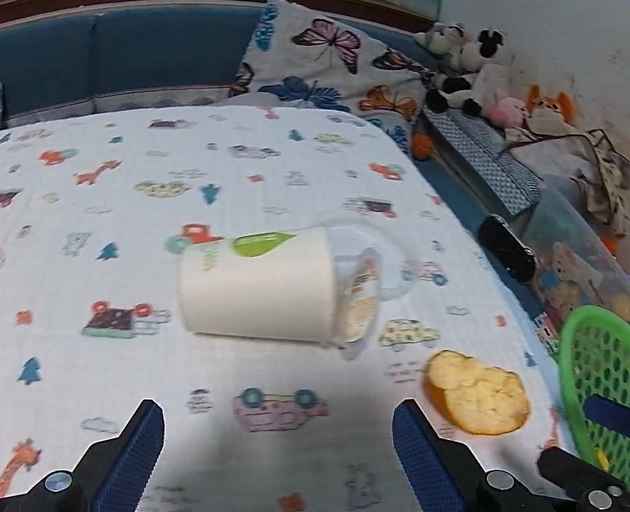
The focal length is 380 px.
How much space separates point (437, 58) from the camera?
3.966ft

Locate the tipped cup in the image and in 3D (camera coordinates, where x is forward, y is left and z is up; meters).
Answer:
(258, 288), at (0.196, 0.029, -0.017)

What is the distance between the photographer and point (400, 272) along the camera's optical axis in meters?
0.313

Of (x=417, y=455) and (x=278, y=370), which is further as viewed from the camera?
(x=278, y=370)

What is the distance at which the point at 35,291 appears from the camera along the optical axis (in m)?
0.216

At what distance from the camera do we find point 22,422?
0.153 meters

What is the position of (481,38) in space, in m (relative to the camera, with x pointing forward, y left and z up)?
(1.035, -0.563, 0.733)

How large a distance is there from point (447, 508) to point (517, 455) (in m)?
0.196

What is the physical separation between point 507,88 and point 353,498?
1.297m

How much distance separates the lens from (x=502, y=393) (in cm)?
21.8

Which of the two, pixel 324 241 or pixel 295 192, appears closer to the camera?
pixel 324 241

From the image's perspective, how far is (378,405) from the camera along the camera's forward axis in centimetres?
22.0

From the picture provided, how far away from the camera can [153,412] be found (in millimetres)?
97

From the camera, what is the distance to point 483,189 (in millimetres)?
1033

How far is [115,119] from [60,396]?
0.359 meters

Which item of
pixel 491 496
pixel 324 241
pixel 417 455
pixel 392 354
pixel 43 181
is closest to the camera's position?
pixel 491 496

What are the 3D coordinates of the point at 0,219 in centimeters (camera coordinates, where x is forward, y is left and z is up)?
(25.5, 27.6, 4.4)

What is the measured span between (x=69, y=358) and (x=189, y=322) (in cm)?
8.2
